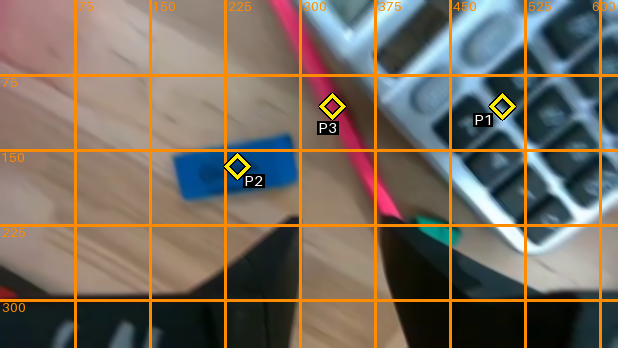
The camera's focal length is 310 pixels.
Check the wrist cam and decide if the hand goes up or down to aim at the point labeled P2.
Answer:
up
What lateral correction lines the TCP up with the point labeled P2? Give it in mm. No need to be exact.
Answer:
45 millimeters to the left
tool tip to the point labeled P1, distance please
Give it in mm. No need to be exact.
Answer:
70 millimeters
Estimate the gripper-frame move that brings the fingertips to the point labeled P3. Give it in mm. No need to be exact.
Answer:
3 millimeters to the left, 37 millimeters up, 32 millimeters forward
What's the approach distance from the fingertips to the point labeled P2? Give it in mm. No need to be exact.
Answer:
33 millimeters
